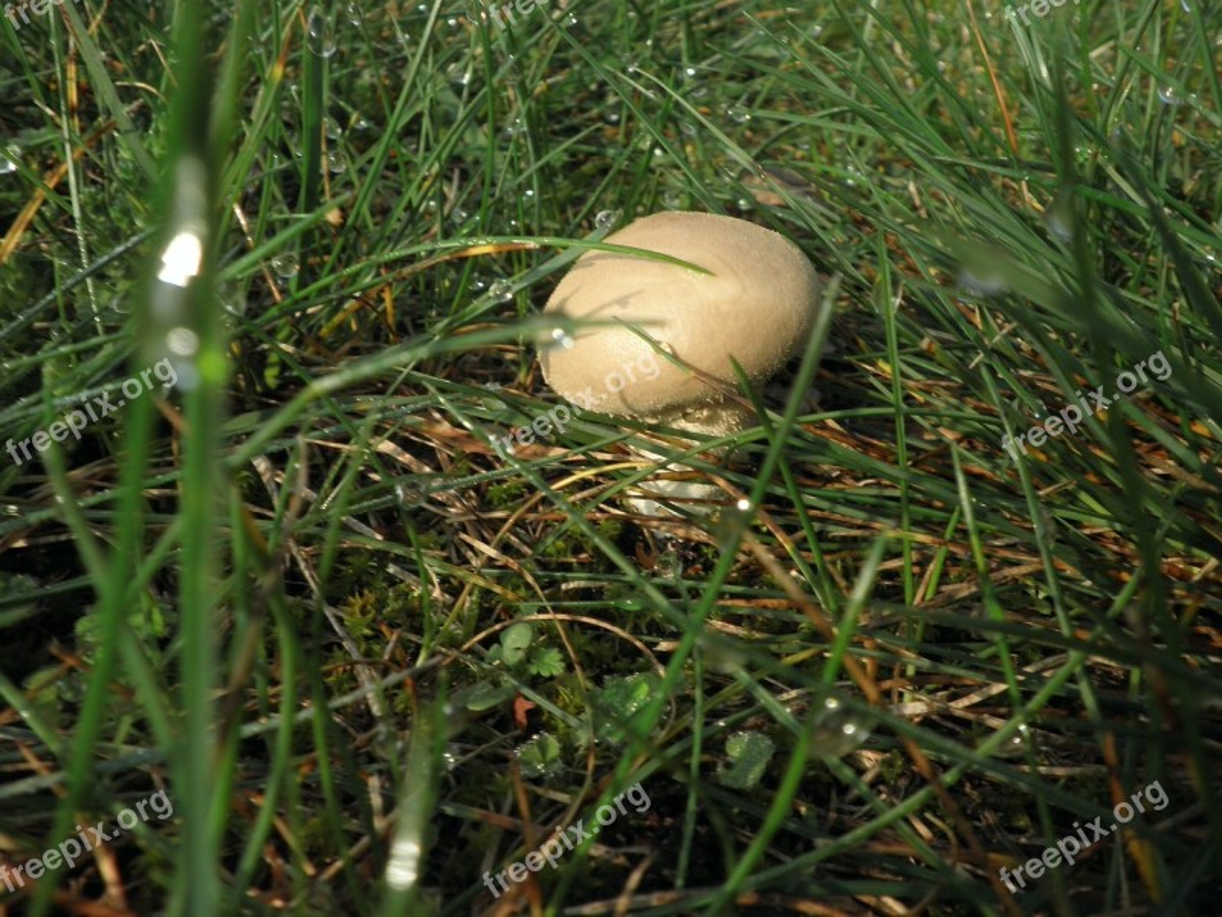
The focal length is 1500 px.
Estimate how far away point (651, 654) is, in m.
0.213
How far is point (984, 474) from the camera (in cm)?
22.6
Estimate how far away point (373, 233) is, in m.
0.258
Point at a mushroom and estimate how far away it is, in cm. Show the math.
Location: (680, 321)
Edge pixels: (546, 376), (811, 269)
Size in the image = √((811 − 546)² + (376 − 269)²) = 286 px
Actual size ≈ 4.2 cm
Distance from the camera = focal length × actual size / size in the image = 1500 × 4.2 / 286 = 22.0 cm
